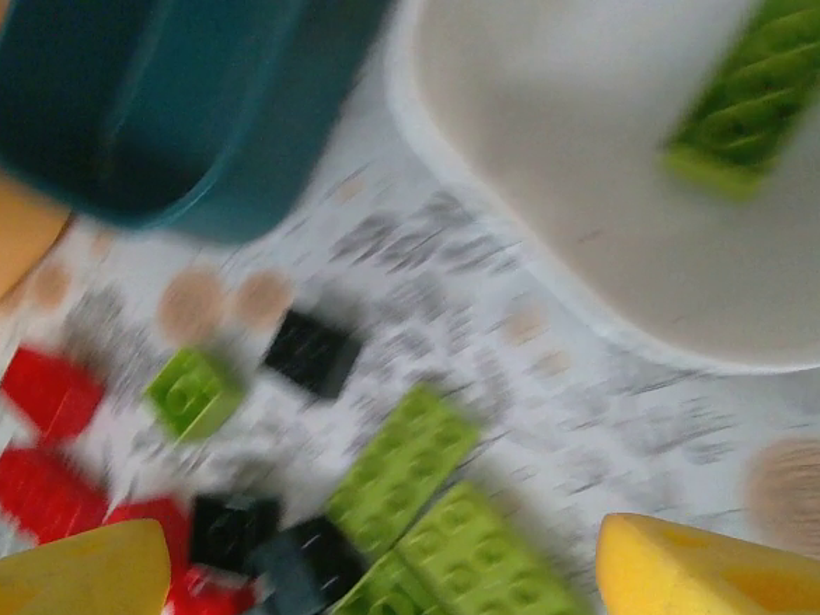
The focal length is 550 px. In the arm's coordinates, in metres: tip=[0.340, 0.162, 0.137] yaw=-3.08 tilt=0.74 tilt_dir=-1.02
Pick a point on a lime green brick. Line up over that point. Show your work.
Lime green brick: pixel (422, 441)
Spot straight below the gripper: (508, 489)
Offset right in the picture ≈ -0.029 m
Offset up in the picture ≈ 0.019 m
Picture right, in the arm's axes = (cos(yaw), sin(yaw)) = (cos(-3.08), sin(-3.08)) = (-0.998, -0.062)
Picture up, in the arm's axes = (-sin(yaw), cos(yaw)) = (0.062, -0.998)
Move = offset right × picture right + offset up × picture up = -0.029 × (-0.998, -0.062) + 0.019 × (0.062, -0.998) = (0.030, -0.017) m
Target = tip + move = (0.340, 0.162) + (0.030, -0.017) = (0.370, 0.145) m
Length of the move = √(0.030² + (-0.017)²) = 0.034 m
Lined up already (within 0.02 m)? 0.034 ≥ 0.02, so no
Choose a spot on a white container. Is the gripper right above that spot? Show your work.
White container: pixel (544, 105)
Spot straight below the gripper: (508, 489)
Offset right in the picture ≈ 0.026 m
Offset up in the picture ≈ 0.146 m
Picture right, in the arm's axes = (cos(yaw), sin(yaw)) = (cos(-3.08), sin(-3.08)) = (-0.998, -0.062)
Picture up, in the arm's axes = (-sin(yaw), cos(yaw)) = (0.062, -0.998)
Move = offset right × picture right + offset up × picture up = 0.026 × (-0.998, -0.062) + 0.146 × (0.062, -0.998) = (-0.017, -0.147) m
Target = tip + move = (0.340, 0.162) + (-0.017, -0.147) = (0.323, 0.015) m
Length of the move = √((-0.017)² + (-0.147)²) = 0.148 m
Lined up (within 0.02 m)? 0.148 ≥ 0.02, so no
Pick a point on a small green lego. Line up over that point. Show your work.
Small green lego: pixel (195, 392)
Spot straight below the gripper: (508, 489)
Offset right in the picture ≈ -0.128 m
Offset up in the picture ≈ 0.042 m
Picture right, in the arm's axes = (cos(yaw), sin(yaw)) = (cos(-3.08), sin(-3.08)) = (-0.998, -0.062)
Picture up, in the arm's axes = (-sin(yaw), cos(yaw)) = (0.062, -0.998)
Move = offset right × picture right + offset up × picture up = -0.128 × (-0.998, -0.062) + 0.042 × (0.062, -0.998) = (0.130, -0.034) m
Target = tip + move = (0.340, 0.162) + (0.130, -0.034) = (0.470, 0.128) m
Length of the move = √(0.130² + (-0.034)²) = 0.134 m
Lined up already (within 0.02 m)? 0.134 ≥ 0.02, so no
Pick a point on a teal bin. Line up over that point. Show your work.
Teal bin: pixel (182, 115)
Spot straight below the gripper: (508, 489)
Offset right in the picture ≈ -0.155 m
Offset up in the picture ≈ 0.191 m
Picture right, in the arm's axes = (cos(yaw), sin(yaw)) = (cos(-3.08), sin(-3.08)) = (-0.998, -0.062)
Picture up, in the arm's axes = (-sin(yaw), cos(yaw)) = (0.062, -0.998)
Move = offset right × picture right + offset up × picture up = -0.155 × (-0.998, -0.062) + 0.191 × (0.062, -0.998) = (0.167, -0.181) m
Target = tip + move = (0.340, 0.162) + (0.167, -0.181) = (0.507, -0.019) m
Length of the move = √(0.167² + (-0.181)²) = 0.246 m
Lined up already (within 0.02 m)? 0.246 ≥ 0.02, so no
